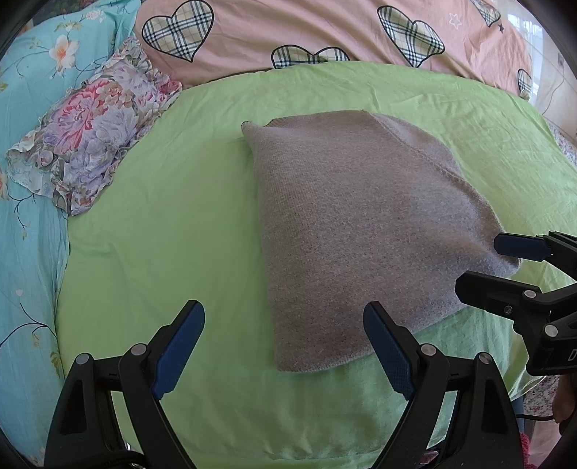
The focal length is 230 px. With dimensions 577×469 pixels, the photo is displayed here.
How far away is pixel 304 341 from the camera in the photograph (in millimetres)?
134

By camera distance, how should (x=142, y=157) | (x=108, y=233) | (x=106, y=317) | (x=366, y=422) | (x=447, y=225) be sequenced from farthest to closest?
(x=142, y=157) > (x=108, y=233) > (x=106, y=317) > (x=447, y=225) > (x=366, y=422)

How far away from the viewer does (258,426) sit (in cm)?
12.3

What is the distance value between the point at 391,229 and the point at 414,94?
1.457 ft

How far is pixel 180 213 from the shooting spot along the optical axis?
0.25 metres

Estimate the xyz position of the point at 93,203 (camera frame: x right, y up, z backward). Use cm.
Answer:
(-36.3, 6.2, -30.0)

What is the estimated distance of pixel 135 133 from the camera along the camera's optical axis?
0.40 meters

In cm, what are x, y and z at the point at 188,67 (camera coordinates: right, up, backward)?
(-25.7, 44.0, -42.5)

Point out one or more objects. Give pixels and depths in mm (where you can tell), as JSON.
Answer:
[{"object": "grey knitted sweater", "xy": [361, 223], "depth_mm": 159}, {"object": "turquoise flowered bedding", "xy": [29, 234]}, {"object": "floral ruffled cloth", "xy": [91, 131]}]

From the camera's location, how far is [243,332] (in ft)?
0.55

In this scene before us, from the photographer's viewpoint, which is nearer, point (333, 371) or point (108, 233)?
point (333, 371)

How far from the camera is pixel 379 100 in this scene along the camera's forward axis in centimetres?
36.9

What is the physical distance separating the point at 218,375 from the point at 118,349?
0.389 feet

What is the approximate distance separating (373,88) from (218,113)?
1.078 feet

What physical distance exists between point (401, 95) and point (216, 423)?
1.988ft

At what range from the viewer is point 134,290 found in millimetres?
197

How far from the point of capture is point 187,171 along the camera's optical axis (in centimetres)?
30.1

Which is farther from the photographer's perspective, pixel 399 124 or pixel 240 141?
pixel 240 141
